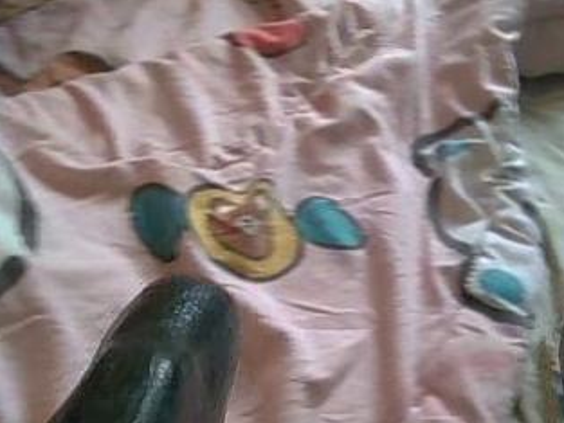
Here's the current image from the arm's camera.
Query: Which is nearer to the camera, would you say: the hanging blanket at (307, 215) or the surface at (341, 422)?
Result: the surface at (341, 422)
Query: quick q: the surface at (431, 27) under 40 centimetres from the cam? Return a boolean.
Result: false
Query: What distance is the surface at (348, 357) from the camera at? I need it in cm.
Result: 37.7 centimetres
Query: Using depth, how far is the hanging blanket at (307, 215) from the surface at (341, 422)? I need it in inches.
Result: 5.8 inches
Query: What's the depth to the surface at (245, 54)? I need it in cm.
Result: 55.0 centimetres
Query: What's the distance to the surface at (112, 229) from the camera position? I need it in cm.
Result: 40.5 centimetres
